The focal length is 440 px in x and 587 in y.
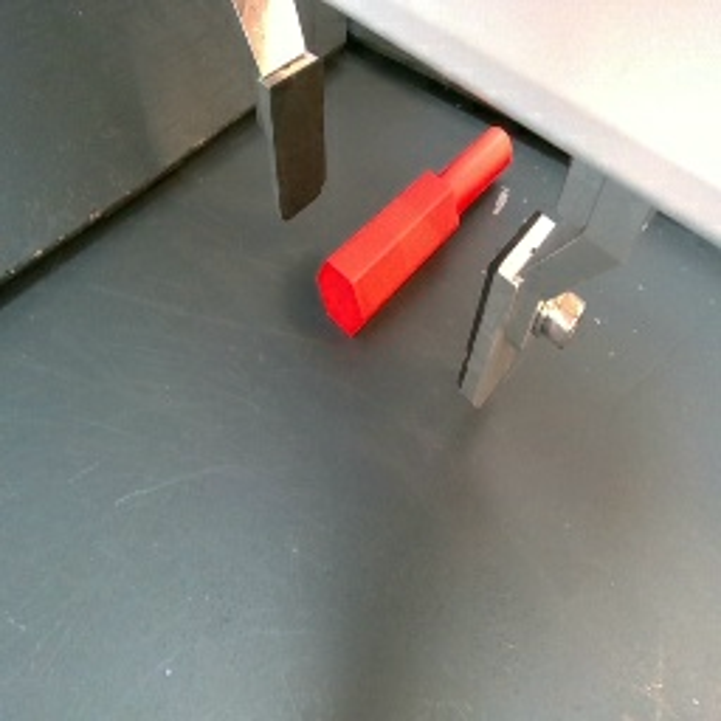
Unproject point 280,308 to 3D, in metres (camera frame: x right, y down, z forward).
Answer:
(-0.026, -0.015, 0.162)

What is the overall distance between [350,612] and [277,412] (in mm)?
51

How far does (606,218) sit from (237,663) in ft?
0.365

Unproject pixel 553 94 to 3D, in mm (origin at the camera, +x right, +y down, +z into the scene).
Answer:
(31, -32, 68)

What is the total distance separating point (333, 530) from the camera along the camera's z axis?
123 mm

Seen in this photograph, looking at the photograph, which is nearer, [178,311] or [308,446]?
[308,446]

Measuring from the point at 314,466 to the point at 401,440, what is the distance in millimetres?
27

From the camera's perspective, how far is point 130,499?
0.413 ft

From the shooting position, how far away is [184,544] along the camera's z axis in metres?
0.120

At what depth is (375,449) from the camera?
13.5 cm

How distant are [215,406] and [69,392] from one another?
4.9 cm

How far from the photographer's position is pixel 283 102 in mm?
143

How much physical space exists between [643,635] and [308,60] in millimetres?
159

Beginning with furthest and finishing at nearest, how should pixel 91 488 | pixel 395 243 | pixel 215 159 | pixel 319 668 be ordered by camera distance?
pixel 215 159 → pixel 395 243 → pixel 91 488 → pixel 319 668

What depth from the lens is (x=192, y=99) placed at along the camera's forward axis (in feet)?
0.647

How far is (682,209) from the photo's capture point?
63 mm

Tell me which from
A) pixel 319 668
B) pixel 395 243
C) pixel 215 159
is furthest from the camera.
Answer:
pixel 215 159

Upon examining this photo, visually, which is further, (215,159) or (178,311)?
(215,159)

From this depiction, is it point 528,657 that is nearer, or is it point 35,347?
point 528,657

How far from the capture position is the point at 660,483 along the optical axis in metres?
0.131

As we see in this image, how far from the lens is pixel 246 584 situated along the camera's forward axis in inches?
4.54

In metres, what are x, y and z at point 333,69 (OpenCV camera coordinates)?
(-0.010, -0.126, 0.250)
